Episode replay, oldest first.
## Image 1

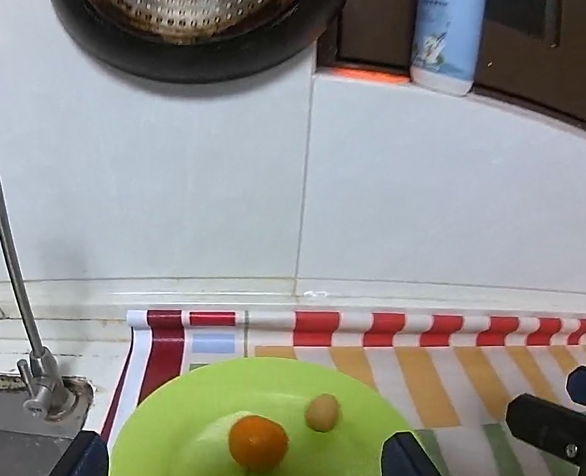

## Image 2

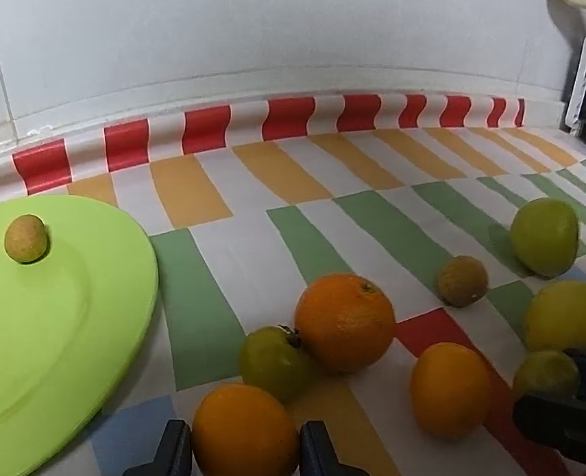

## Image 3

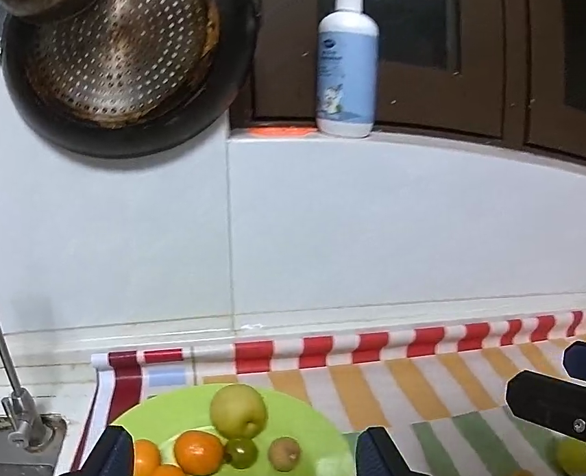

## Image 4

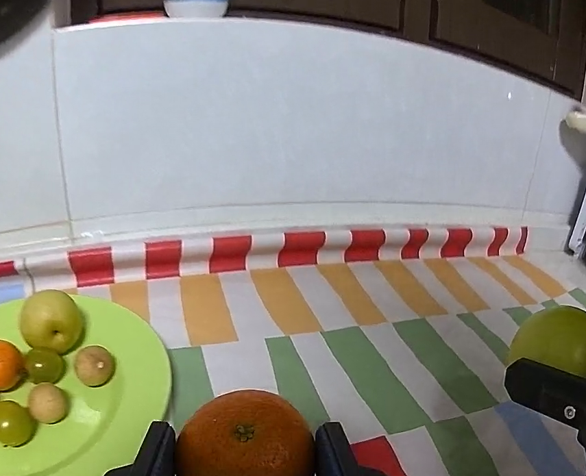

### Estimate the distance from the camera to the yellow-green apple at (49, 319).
257 mm

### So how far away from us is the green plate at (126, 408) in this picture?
228 mm

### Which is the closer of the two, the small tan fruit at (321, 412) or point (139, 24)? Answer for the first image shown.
point (139, 24)

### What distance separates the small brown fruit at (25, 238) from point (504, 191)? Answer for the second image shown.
358 mm

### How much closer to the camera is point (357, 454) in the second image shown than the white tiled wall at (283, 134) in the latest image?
266 mm

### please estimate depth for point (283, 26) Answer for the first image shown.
270 mm

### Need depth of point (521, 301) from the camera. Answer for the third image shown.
527 mm

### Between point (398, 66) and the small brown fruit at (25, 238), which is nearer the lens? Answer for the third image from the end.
the small brown fruit at (25, 238)

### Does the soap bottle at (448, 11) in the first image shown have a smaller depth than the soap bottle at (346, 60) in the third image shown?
yes

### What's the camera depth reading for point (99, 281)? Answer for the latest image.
374 mm

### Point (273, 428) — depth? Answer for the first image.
256 mm

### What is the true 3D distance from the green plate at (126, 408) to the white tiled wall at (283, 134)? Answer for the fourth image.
285 mm

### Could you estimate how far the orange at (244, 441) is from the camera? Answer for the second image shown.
102 mm

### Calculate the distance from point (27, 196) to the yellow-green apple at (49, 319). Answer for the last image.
149 mm

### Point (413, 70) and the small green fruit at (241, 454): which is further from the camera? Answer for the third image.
point (413, 70)

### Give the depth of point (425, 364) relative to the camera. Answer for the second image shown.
147 mm

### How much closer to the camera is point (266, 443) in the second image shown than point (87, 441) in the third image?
218 mm

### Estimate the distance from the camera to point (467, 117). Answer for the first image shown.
345 mm

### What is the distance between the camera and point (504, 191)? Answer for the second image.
333 mm

